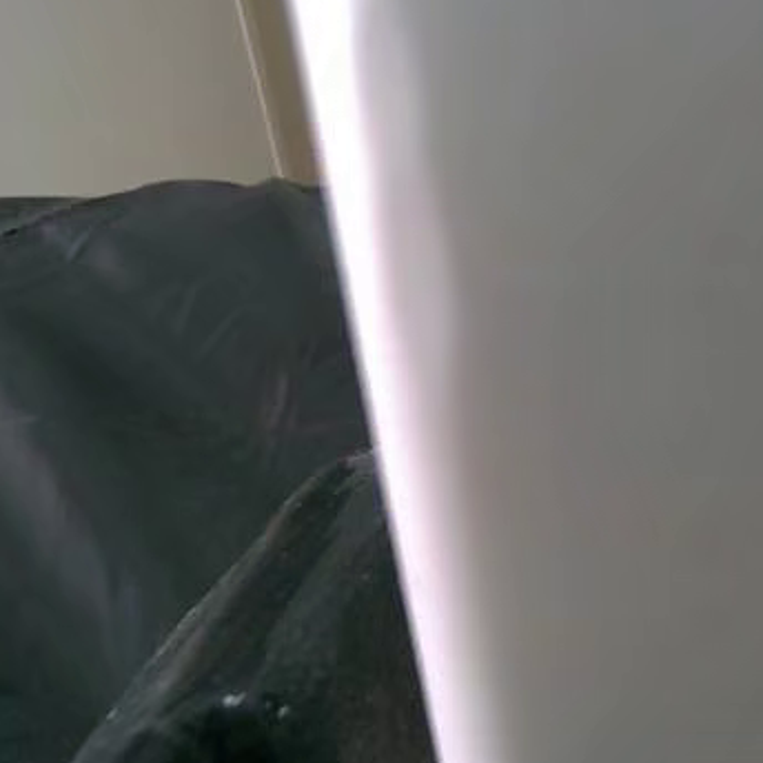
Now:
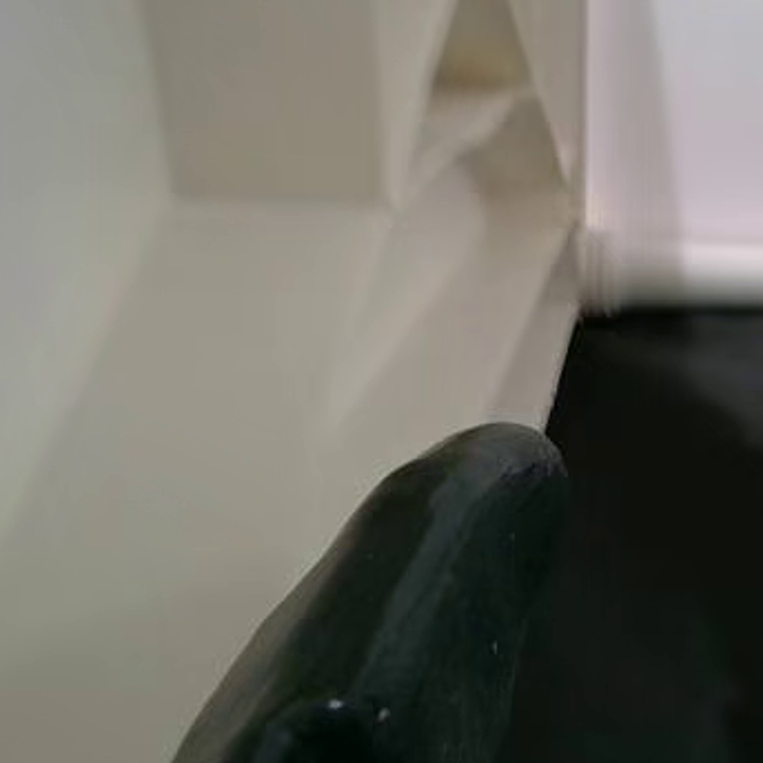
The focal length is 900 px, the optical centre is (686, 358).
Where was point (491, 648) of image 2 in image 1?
on the gripper
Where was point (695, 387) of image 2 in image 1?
hidden
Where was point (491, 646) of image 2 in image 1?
on the gripper
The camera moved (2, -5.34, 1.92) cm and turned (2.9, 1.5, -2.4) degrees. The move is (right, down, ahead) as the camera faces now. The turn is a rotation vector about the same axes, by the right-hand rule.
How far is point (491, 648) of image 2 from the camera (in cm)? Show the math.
In image 1: it moves with the camera, so can't triangulate
Depth by eye ≈ 7.6 cm
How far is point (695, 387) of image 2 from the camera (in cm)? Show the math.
In image 1: hidden, so can't triangulate
Depth by eye ≈ 38.0 cm
